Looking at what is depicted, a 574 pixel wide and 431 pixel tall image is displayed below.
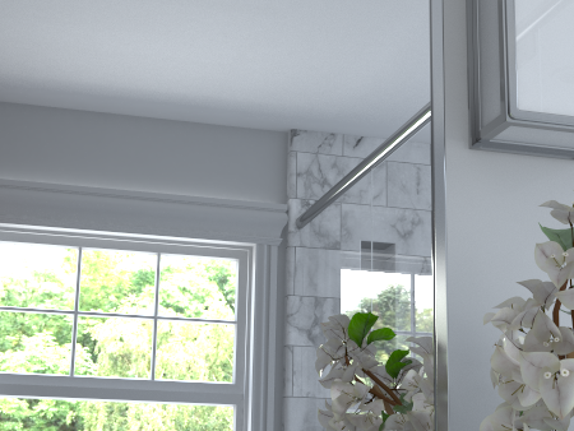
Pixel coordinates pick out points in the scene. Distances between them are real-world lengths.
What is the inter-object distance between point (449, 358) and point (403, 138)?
26 cm

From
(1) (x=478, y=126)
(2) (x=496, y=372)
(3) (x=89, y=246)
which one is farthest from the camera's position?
(1) (x=478, y=126)

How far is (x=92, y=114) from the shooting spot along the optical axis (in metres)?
1.24

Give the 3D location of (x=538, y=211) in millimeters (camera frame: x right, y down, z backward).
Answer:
(310, -5, -1386)

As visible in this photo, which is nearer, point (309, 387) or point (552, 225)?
point (309, 387)

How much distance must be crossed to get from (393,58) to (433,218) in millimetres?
201

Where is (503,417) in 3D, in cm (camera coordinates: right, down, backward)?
(20, 19, -107)

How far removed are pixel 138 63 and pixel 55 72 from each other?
0.30ft

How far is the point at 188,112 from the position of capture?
4.16ft

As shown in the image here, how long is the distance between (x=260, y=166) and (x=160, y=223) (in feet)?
0.44

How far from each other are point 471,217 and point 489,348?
6.3 inches

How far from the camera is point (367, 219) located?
51.0 inches

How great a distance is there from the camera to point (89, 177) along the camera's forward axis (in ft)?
4.01

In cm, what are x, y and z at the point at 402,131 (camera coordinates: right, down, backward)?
(14, -10, -133)

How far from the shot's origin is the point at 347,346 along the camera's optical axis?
4.11ft

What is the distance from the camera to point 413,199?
1.32m

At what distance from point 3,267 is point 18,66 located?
0.22 metres

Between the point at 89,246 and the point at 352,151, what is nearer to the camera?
the point at 89,246

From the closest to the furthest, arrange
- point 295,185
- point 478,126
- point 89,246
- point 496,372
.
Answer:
point 496,372, point 89,246, point 295,185, point 478,126

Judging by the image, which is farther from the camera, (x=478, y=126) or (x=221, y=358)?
(x=478, y=126)

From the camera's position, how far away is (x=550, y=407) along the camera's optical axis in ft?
3.15

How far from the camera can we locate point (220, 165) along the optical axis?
49.8 inches

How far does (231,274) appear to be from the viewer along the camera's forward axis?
1.24 meters
